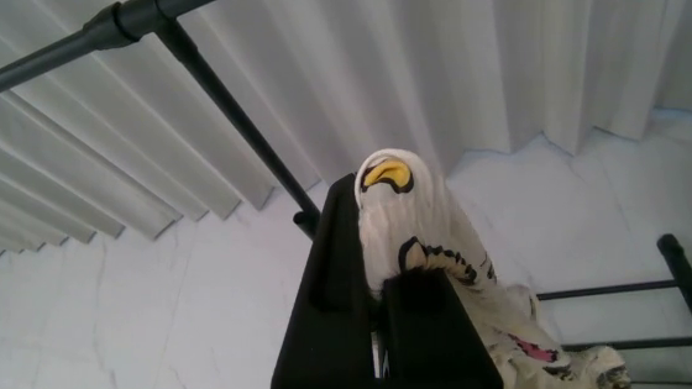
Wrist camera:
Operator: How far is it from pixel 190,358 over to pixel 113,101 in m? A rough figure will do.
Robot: 0.9 meters.
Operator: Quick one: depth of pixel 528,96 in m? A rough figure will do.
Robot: 1.2 meters.
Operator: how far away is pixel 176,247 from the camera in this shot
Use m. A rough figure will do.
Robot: 1.7 meters.
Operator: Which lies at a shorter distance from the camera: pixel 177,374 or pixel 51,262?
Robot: Pixel 177,374.
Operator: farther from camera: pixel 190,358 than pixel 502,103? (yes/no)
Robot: Yes.
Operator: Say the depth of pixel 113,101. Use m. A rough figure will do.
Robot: 1.2 meters.
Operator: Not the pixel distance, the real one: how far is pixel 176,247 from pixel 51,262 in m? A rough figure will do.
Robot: 0.8 meters.
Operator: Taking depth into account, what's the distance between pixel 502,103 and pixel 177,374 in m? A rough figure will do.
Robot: 1.4 meters.
